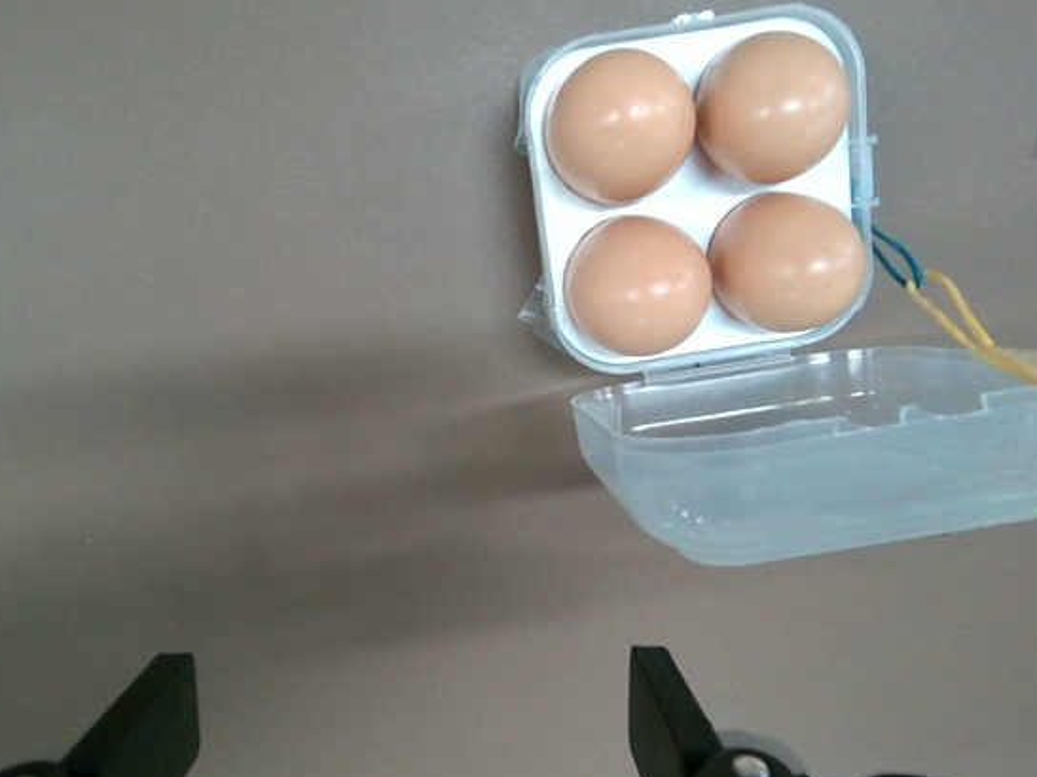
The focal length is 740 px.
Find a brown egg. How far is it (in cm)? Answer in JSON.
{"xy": [622, 114], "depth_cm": 19.9}
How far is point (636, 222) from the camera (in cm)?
21.9
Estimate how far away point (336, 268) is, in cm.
25.7
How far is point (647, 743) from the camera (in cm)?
13.3
